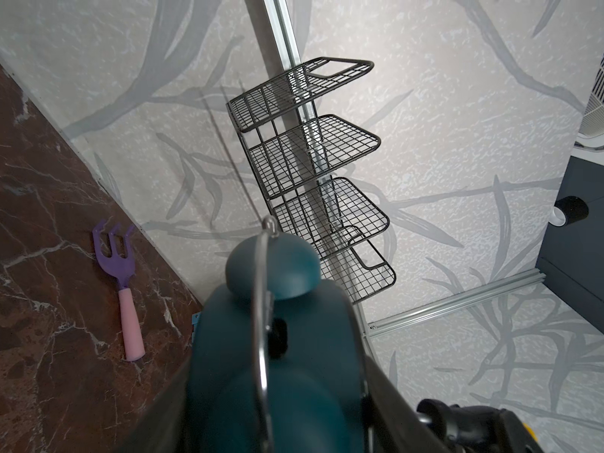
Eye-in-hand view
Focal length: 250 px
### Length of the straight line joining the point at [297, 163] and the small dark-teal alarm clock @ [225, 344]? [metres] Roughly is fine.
Roughly 0.47 m in a straight line.

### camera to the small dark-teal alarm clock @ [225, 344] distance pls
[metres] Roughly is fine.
It's about 0.07 m away.

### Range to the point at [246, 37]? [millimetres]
I'd estimate 395 mm.

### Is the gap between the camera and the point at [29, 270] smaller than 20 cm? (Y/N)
N

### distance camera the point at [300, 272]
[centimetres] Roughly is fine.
8 cm, roughly.

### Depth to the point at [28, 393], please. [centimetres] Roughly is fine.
Approximately 24 cm.

